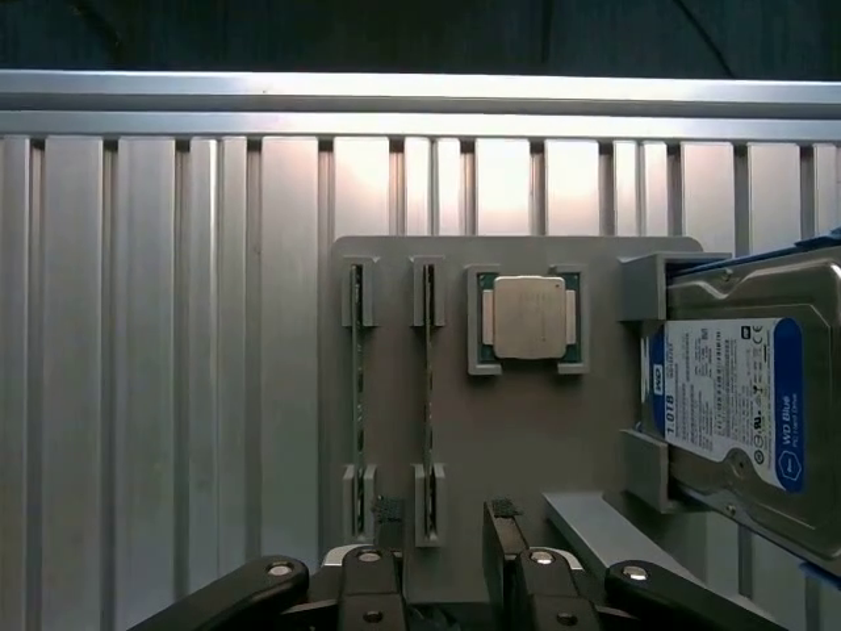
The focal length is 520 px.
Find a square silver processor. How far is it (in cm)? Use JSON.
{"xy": [530, 303], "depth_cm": 27.0}
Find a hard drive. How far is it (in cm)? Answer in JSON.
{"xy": [743, 360], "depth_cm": 19.6}
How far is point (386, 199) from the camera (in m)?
0.29
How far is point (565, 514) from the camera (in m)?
0.26
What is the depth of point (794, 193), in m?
0.30
